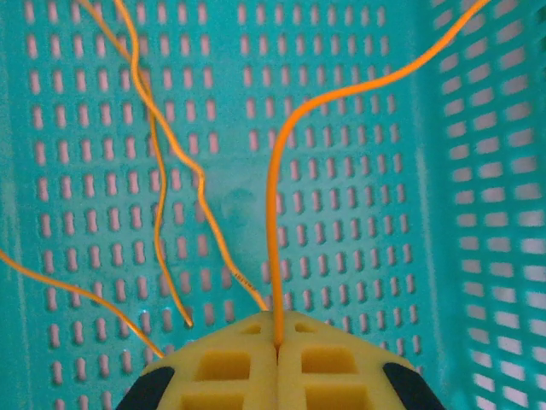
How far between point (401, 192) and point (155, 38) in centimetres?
13.5

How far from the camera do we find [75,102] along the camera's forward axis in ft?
0.451

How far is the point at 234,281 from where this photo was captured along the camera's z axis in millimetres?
148

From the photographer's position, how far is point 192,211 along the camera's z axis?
145 mm

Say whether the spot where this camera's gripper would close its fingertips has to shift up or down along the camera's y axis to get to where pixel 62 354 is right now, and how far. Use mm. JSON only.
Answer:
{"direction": "down", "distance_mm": 25}

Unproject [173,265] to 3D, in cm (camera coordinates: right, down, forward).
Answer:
(-4.3, 2.6, 14.3)

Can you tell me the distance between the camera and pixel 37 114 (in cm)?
13.7

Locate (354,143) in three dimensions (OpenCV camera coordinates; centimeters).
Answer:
(3.9, -2.9, 16.2)

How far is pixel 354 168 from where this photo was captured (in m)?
0.161

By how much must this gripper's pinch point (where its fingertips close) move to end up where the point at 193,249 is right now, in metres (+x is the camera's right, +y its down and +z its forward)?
(-0.036, -0.015, 0.051)

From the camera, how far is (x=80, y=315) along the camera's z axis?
135mm

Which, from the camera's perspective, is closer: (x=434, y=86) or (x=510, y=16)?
(x=510, y=16)

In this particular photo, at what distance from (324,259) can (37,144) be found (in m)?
0.132

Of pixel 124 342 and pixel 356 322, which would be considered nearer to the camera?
pixel 124 342

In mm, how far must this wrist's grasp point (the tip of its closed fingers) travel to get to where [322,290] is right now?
66

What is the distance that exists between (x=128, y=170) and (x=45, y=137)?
0.113 feet

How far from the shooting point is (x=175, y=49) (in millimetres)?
147

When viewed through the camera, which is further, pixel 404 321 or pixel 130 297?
pixel 404 321

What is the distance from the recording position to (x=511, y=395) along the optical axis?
14.0 centimetres

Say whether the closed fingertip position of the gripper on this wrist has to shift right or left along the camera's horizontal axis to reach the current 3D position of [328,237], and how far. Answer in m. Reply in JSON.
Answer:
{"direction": "right", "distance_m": 0.024}

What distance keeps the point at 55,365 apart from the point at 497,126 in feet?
0.670

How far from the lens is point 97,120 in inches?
5.48

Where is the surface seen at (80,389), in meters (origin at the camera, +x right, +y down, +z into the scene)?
(-0.078, 0.075, 0.134)

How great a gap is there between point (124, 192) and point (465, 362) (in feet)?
0.574

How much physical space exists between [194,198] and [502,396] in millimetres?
159
